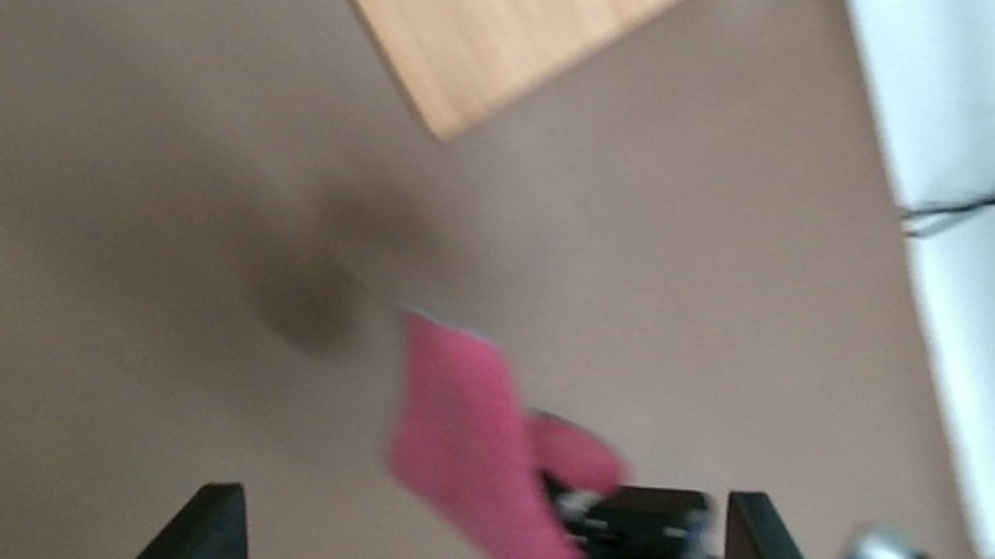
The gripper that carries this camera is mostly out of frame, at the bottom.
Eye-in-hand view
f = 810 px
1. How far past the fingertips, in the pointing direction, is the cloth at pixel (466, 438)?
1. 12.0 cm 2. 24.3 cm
2. 24.3 cm
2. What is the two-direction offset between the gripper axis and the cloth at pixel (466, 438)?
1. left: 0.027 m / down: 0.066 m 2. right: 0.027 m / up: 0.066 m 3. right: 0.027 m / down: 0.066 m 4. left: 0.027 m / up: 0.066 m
1. left: 0.027 m / down: 0.066 m
